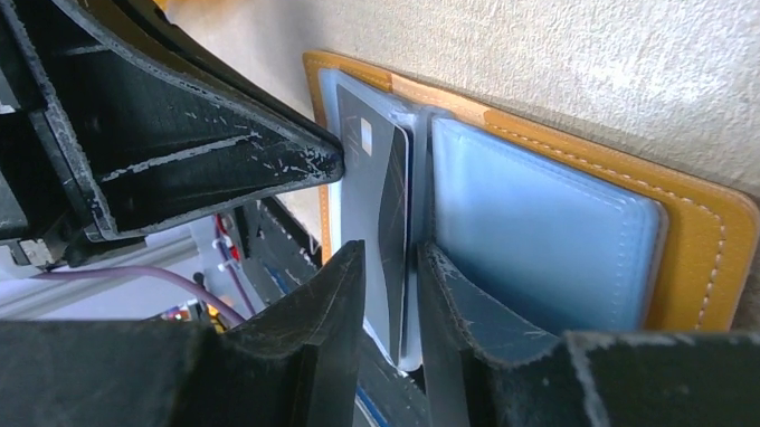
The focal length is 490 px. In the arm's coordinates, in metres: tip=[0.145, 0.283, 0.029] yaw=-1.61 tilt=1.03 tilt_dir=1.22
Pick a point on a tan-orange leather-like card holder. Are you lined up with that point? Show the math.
Tan-orange leather-like card holder: pixel (712, 212)
Going straight down, the gripper lands at: (398, 250)
Offset right in the image ≈ 0.071 m
Offset up in the image ≈ 0.052 m
Image right, in the arm's axes = (cos(yaw), sin(yaw)) = (cos(-1.61), sin(-1.61)) = (-0.039, -0.999)
Image up, in the arm's axes = (-sin(yaw), cos(yaw)) = (0.999, -0.039)
Move = offset right * image right + offset up * image up = 0.071 * (-0.039, -0.999) + 0.052 * (0.999, -0.039) = (0.049, -0.073) m
Target = tip + move = (0.145, 0.283) + (0.049, -0.073) = (0.194, 0.210) m
Length of the move = sqrt(0.049^2 + (-0.073)^2) = 0.088 m
Lined up (within 0.02 m)? 0.088 >= 0.02, so no
